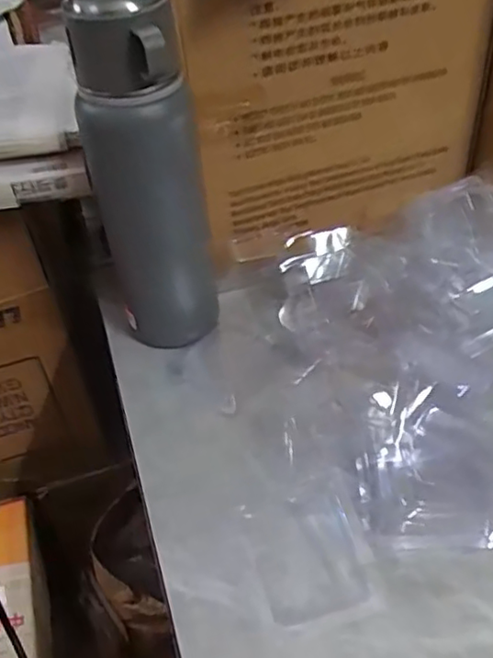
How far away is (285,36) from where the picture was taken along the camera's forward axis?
491 mm

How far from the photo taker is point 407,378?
478 mm

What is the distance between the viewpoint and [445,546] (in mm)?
399

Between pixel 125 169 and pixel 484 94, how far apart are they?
347 millimetres

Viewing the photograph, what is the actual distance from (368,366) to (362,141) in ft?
0.712

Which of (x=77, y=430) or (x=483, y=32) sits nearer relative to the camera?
(x=483, y=32)

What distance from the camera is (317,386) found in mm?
503

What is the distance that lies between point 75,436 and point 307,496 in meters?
0.460

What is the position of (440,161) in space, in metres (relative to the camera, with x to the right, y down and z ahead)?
(0.192, -0.166, 0.624)

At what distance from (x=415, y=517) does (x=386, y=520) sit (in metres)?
0.019

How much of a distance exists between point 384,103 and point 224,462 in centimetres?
33.9

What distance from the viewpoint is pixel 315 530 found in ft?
1.371

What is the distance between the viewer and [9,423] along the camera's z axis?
762 millimetres

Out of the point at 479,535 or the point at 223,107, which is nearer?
the point at 479,535

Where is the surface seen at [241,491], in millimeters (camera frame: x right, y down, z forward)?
(-3, 117, 448)

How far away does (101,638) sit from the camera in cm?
84.2

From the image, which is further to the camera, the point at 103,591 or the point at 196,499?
the point at 103,591

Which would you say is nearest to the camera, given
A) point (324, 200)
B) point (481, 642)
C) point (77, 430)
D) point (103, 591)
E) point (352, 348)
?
point (481, 642)

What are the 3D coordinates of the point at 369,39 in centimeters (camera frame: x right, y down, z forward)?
(10.0, -23.5, 51.5)

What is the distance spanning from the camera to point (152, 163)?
1.461 feet

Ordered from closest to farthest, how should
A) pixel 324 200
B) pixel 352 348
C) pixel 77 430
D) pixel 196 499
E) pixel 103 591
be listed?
pixel 196 499 < pixel 352 348 < pixel 324 200 < pixel 103 591 < pixel 77 430

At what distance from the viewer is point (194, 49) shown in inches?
18.46

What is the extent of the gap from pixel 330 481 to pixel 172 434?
13.0 cm
